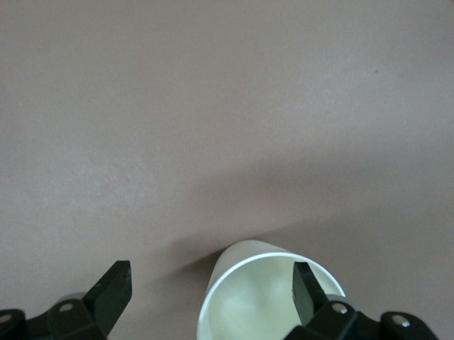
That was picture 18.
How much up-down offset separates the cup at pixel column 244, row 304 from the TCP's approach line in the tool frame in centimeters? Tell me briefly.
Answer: Moving 4.3 cm down aligns it.
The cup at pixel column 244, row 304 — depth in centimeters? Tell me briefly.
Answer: About 21.1 cm.
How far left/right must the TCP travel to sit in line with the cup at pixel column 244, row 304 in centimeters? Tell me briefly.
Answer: It comes to 2.2 cm right.
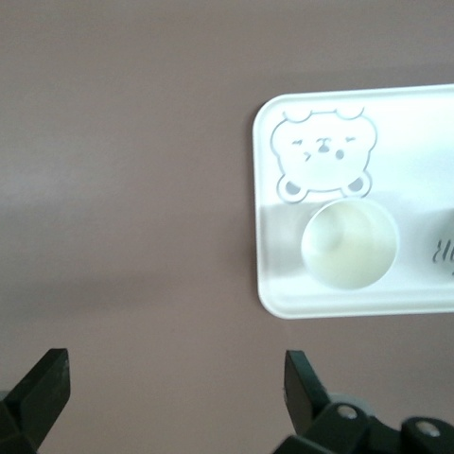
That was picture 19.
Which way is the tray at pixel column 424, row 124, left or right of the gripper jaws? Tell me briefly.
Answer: Easy: right.
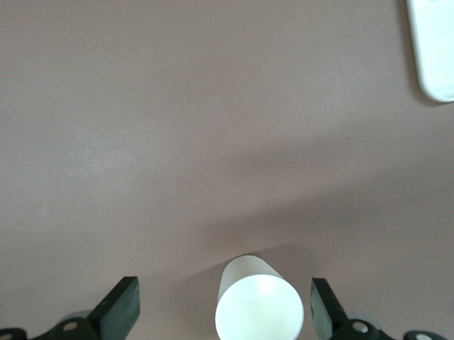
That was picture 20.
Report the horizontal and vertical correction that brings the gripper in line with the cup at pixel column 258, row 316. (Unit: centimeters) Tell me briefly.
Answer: Translate 2.4 cm right and 6.2 cm down.
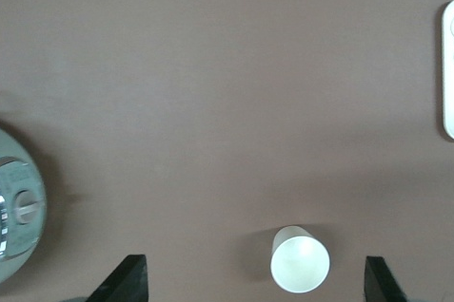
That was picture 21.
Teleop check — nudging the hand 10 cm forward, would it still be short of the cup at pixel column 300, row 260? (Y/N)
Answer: Y
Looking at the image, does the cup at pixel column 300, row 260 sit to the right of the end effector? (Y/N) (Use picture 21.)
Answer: Y
